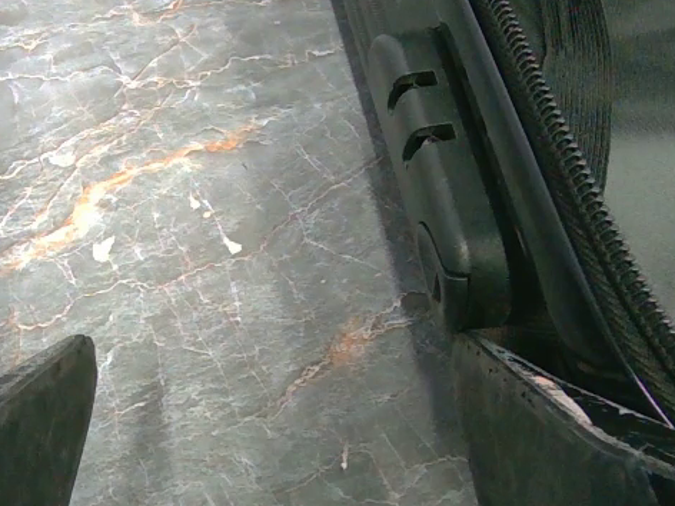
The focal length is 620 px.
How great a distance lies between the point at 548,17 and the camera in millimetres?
255

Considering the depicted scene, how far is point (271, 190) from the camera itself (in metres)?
0.241

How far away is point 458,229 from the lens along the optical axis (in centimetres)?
13.5

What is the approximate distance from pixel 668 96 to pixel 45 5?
0.269 m

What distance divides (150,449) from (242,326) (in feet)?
0.165

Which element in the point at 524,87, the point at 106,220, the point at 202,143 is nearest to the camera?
the point at 524,87

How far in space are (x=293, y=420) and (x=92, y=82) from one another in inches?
6.74

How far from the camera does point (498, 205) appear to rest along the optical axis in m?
0.134

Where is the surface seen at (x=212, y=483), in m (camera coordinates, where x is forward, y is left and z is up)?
(0.184, 0.038, -0.071)

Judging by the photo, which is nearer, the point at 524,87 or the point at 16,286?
the point at 524,87

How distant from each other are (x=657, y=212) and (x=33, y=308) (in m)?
0.215

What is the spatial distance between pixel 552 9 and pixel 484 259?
16.8cm

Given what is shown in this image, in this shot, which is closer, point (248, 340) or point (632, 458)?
point (632, 458)

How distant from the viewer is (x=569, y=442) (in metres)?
0.091

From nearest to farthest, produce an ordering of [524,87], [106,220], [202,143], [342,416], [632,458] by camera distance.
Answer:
1. [632,458]
2. [524,87]
3. [342,416]
4. [106,220]
5. [202,143]

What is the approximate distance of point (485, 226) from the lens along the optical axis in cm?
13.4

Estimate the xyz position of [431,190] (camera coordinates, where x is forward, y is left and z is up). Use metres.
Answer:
(0.142, -0.021, 0.014)

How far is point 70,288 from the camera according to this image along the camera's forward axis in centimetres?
21.2

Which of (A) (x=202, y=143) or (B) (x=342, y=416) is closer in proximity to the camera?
(B) (x=342, y=416)

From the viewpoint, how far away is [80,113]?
252mm

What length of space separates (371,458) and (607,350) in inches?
4.07

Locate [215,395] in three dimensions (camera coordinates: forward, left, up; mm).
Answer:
(198, 40, -47)

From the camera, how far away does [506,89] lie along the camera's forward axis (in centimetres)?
12.9
